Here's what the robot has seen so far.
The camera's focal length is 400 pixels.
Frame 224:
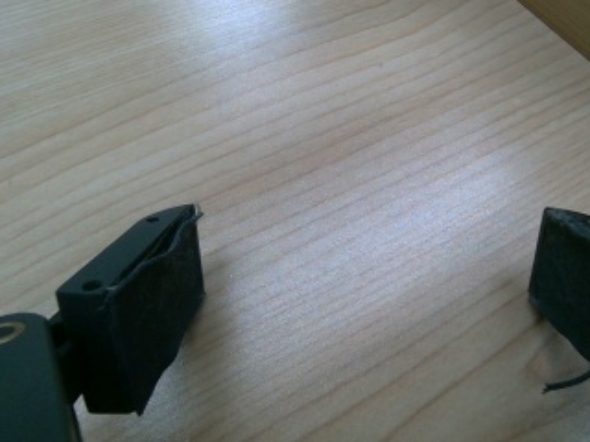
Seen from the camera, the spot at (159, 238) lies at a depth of 0.08 m.
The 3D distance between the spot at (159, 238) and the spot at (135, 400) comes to 0.03 m.
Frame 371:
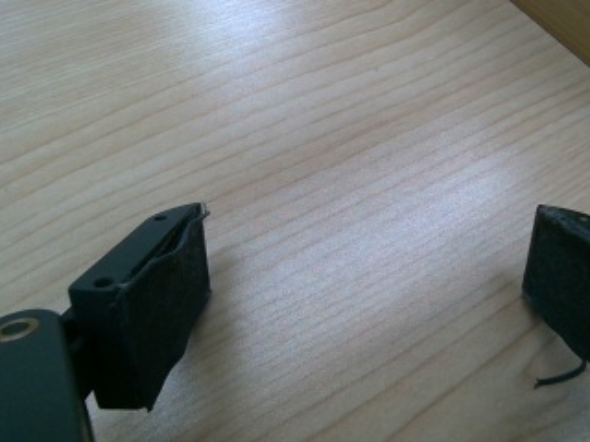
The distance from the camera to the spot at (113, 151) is 0.13 m.
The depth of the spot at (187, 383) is 0.10 m.
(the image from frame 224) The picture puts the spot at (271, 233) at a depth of 0.11 m.
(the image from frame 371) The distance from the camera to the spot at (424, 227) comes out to 0.11 m.
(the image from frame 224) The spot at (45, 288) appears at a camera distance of 0.11 m.
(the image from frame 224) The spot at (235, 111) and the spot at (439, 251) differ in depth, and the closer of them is the spot at (439, 251).
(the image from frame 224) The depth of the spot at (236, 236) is 0.11 m.
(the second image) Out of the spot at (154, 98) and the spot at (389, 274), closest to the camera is the spot at (389, 274).
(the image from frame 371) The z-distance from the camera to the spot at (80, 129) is 0.13 m.
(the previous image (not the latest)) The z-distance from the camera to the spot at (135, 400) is 0.07 m.
